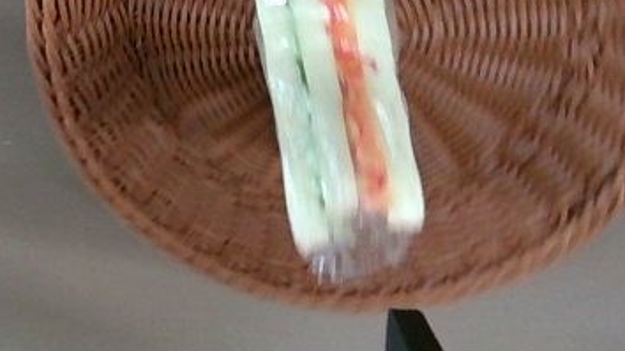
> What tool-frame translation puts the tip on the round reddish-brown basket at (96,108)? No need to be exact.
Left: 2 inches, up: 1 inch, forward: 7 inches
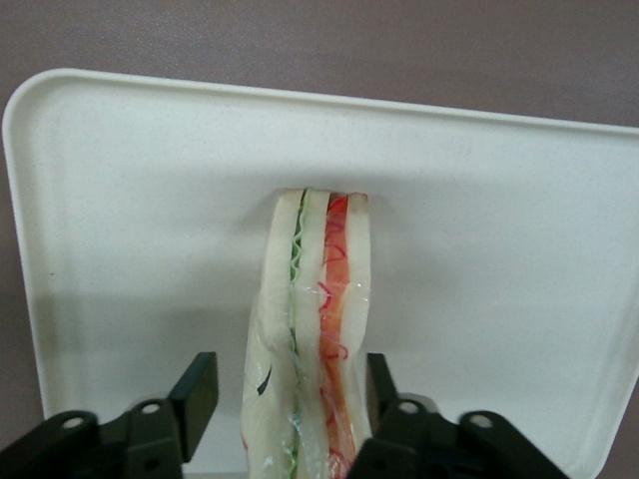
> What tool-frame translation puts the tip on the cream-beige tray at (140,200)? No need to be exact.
Left: 3 inches, up: 3 inches, forward: 2 inches
